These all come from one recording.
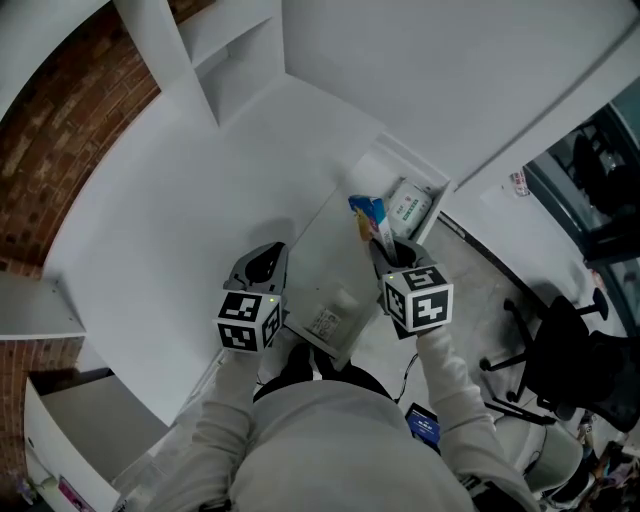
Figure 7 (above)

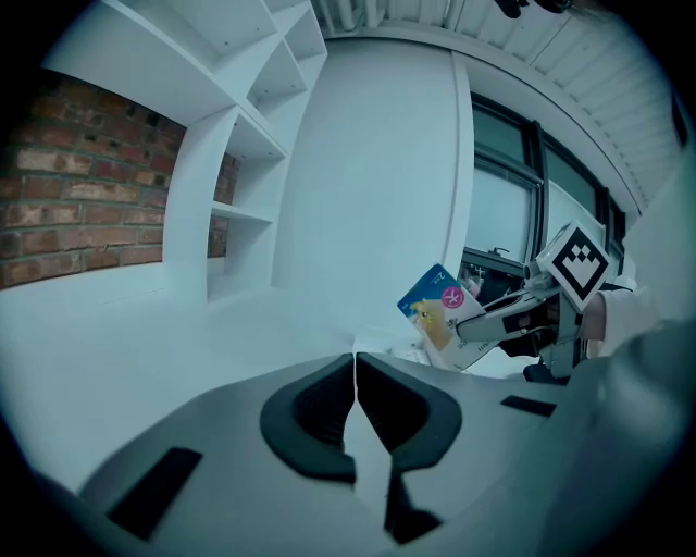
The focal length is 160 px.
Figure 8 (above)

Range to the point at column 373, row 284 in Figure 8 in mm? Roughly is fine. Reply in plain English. It's about 832 millimetres away.
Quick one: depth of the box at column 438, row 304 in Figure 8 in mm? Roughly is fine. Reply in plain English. Depth: 208 millimetres.
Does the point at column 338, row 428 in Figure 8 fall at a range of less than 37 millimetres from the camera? No
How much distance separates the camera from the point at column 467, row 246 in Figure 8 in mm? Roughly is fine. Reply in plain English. About 1054 millimetres.
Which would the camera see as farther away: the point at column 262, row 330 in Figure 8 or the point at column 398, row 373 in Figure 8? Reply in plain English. The point at column 262, row 330 in Figure 8.
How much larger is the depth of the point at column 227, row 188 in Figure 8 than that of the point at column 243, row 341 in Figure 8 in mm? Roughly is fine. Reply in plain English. Something like 300 millimetres.
